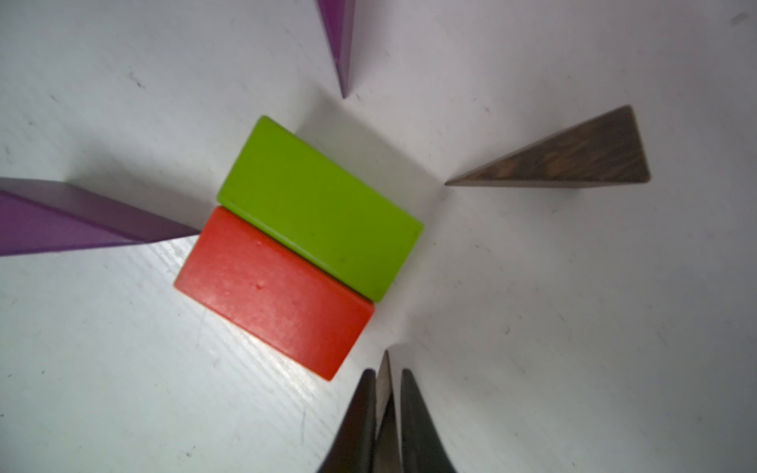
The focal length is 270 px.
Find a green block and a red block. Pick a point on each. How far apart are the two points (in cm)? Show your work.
Green block: at (285, 188), depth ≈ 8.5 cm
Red block: at (243, 274), depth ≈ 8.7 cm
Gap in the image plane ≈ 3.0 cm
Depth gap = 8.7 - 8.5 = 0.2 cm
Total distance = √(gap in the image plane² + depth gap²) = √(3.0² + 0.2²) = 3.0 cm
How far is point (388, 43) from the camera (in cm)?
11.0
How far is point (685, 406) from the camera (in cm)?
13.5
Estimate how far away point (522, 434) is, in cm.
13.1
